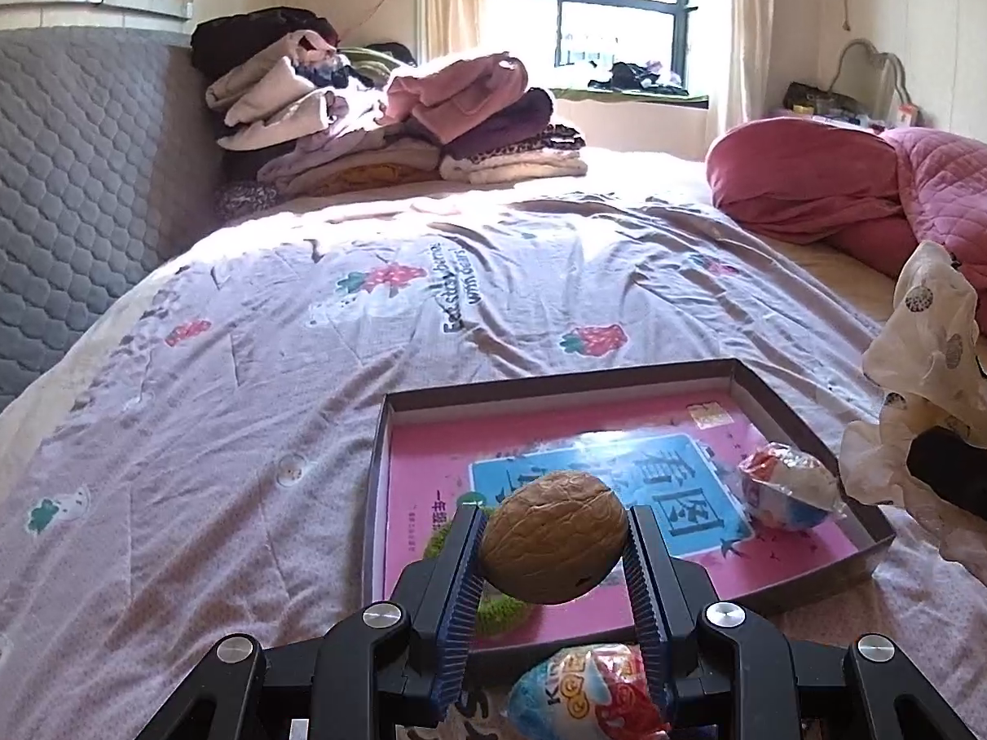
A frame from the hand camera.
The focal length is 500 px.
Q1. Assuming the lens faces north, is the wrapped chocolate egg seen at [793, 486] west or east of the walnut seen at [553, 534]?
(1) east
(2) west
A1. (1)

Q2. A robot must accept the correct claim about distance to the camera. Which does it accept: the walnut seen at [553, 534] is nearer or the wrapped chocolate egg seen at [793, 486] is nearer?
(1) the walnut is nearer
(2) the wrapped chocolate egg is nearer
A2. (1)

Q3. To find the wrapped chocolate egg seen at [793, 486] in the image after spotting the walnut seen at [553, 534], should I look left or right?
(1) right
(2) left
A3. (1)

Q4. Is the shallow box seen at [779, 425] neither right of the centre nor in the exact middle of the photo?
(1) yes
(2) no
A4. (2)

Q5. Is it false that the walnut seen at [553, 534] is closer to the camera than the wrapped chocolate egg seen at [793, 486]?
(1) no
(2) yes
A5. (1)

